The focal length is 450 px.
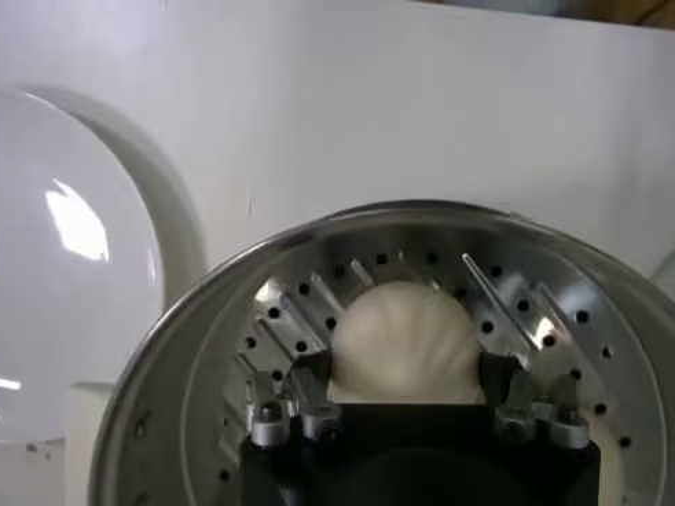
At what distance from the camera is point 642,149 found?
1.152 feet

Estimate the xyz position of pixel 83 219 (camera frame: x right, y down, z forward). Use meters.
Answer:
(-0.229, -0.030, 0.431)

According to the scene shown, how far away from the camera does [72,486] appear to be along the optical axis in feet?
0.776

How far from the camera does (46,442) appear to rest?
475 mm

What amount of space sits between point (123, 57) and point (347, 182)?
0.224 metres

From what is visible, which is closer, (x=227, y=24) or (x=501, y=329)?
(x=501, y=329)

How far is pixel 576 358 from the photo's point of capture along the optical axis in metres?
0.239

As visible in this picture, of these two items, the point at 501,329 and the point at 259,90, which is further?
the point at 259,90

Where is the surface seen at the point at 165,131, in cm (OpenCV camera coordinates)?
(-15.0, -10.7, 41.4)

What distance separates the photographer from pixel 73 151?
0.415m

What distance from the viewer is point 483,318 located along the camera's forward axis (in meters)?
0.245

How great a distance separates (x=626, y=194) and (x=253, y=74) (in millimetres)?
334

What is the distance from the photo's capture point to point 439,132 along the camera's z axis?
0.377 metres

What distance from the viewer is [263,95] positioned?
0.396 meters

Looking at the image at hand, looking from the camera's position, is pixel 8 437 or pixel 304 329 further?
pixel 8 437

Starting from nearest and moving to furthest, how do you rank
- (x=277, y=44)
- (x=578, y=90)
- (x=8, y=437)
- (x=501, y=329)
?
(x=501, y=329)
(x=578, y=90)
(x=277, y=44)
(x=8, y=437)

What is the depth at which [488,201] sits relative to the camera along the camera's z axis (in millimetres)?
377

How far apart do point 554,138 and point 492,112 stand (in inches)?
2.23

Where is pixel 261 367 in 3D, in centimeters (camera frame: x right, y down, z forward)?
(-4.4, 6.8, 27.0)

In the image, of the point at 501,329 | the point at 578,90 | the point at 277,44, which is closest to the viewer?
the point at 501,329

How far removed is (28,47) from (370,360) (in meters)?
0.420

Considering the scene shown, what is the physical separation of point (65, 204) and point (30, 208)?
0.035 m

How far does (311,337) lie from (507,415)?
136 millimetres
